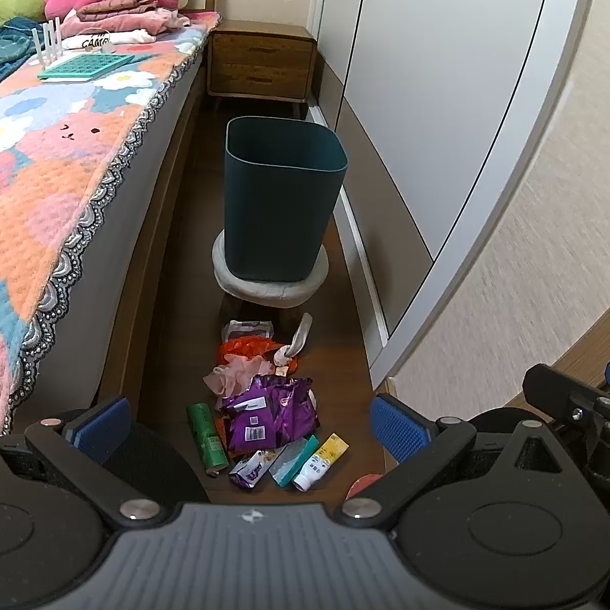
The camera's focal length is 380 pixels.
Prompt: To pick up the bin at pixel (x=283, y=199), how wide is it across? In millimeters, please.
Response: 209

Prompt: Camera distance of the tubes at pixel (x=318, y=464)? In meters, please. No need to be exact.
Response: 0.73

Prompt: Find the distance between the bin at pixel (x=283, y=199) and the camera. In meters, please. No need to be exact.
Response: 0.65

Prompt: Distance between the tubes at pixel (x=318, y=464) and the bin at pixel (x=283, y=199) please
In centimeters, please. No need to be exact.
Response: 53

